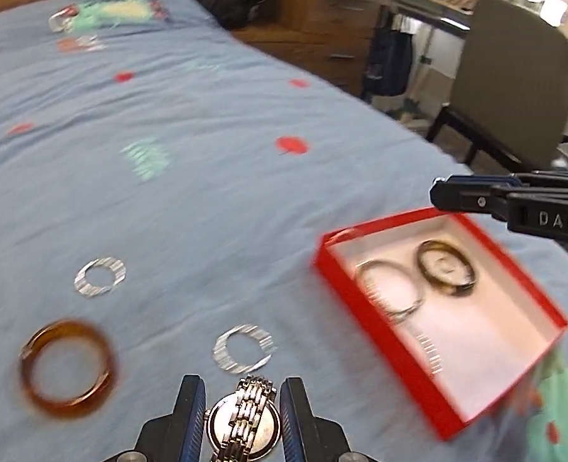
> Which is farther away in this picture, the spot at pixel (261, 430) or the spot at pixel (158, 414)?
the spot at pixel (158, 414)
> Using depth, how far is the spot at pixel (407, 352) from the spot at pixel (163, 284), in metres?
That's roughly 0.206m.
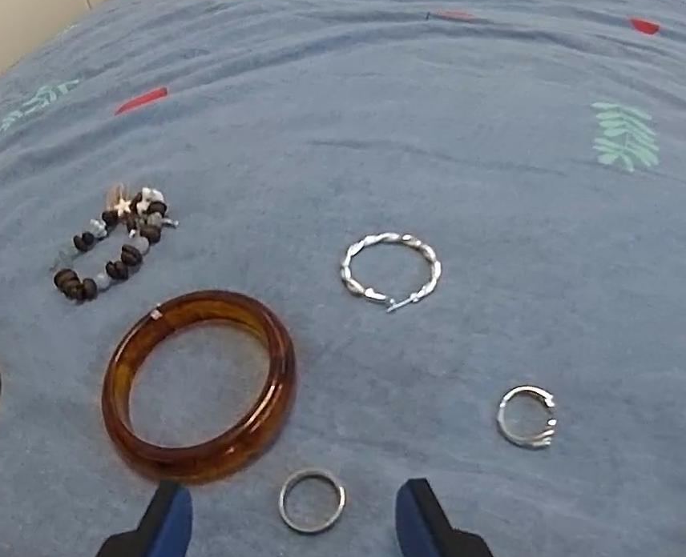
> Which is farther away in this picture, the spot at pixel (431, 546) or the spot at pixel (47, 491)?
the spot at pixel (47, 491)
> Using depth, how far is the spot at pixel (211, 359) from the spot at pixel (617, 366), in metres?
That's roughly 0.155m.
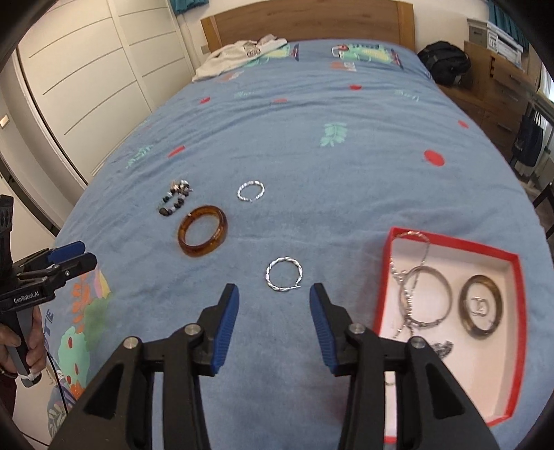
> Which is farther away in this picture, the spot at pixel (175, 296) or the spot at pixel (216, 393)?
the spot at pixel (175, 296)
> Using depth, how far is the spot at pixel (175, 296) from the spot at pixel (216, 393), in metres?
That's roughly 0.129m.
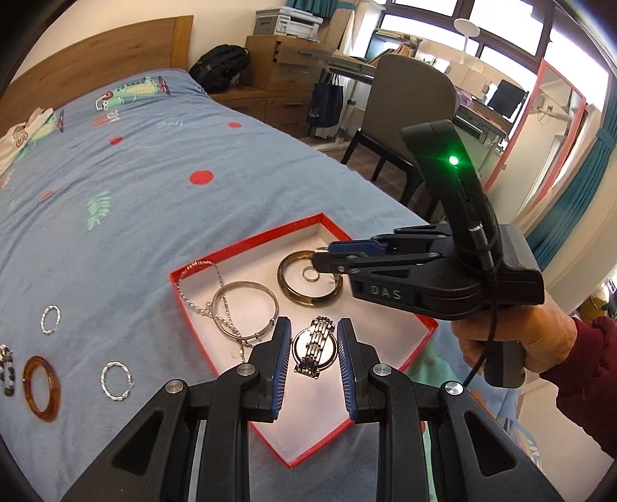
> Which is farther away in this picture, the spot at pixel (234, 94) or the spot at pixel (304, 116)?
the spot at pixel (304, 116)
> Using depth, how far is the spot at pixel (304, 116) from the spot at pixel (265, 107), in metres?
That's roughly 0.382m.
